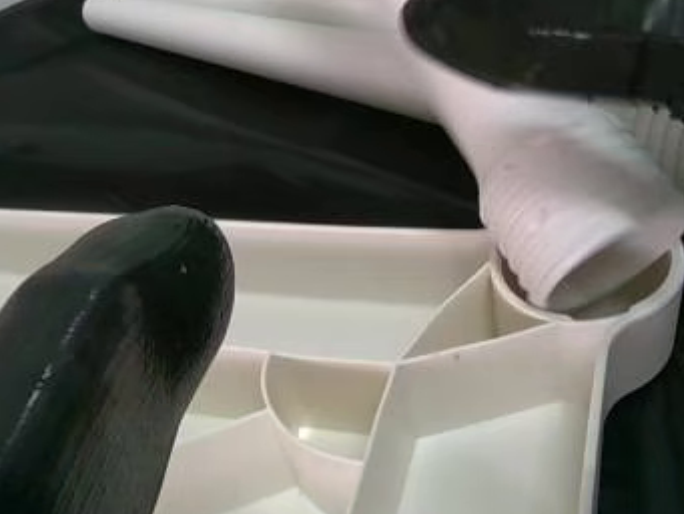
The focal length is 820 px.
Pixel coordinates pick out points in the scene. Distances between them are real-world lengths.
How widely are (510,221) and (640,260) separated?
0.034 meters

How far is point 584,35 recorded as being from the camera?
15.3cm

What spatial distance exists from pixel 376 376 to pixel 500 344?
0.033 meters

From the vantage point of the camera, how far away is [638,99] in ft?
0.512

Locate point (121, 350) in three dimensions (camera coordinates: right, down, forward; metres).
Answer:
(-0.019, 0.008, 0.072)

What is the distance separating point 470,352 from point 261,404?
6.0 cm

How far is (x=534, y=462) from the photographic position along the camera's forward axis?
7.64 inches

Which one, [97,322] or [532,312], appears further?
[532,312]

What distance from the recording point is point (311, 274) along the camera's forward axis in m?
0.259

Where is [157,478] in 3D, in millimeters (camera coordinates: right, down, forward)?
(-18, 22, 84)

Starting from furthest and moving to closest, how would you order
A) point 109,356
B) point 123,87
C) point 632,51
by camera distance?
point 123,87 → point 632,51 → point 109,356

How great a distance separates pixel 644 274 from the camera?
20.9 cm

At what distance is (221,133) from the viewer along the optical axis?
365 millimetres

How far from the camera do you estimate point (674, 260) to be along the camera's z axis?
0.208 metres

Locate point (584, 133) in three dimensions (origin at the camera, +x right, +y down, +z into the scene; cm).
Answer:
(6.3, -3.2, 20.4)

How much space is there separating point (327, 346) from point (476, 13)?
111mm

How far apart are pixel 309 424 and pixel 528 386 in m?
0.058

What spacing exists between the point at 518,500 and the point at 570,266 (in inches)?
2.20

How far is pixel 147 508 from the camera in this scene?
8.2 centimetres

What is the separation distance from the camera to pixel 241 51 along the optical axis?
383 mm

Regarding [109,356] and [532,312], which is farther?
[532,312]

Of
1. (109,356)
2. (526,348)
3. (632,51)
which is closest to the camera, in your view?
(109,356)

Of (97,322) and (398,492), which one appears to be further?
(398,492)
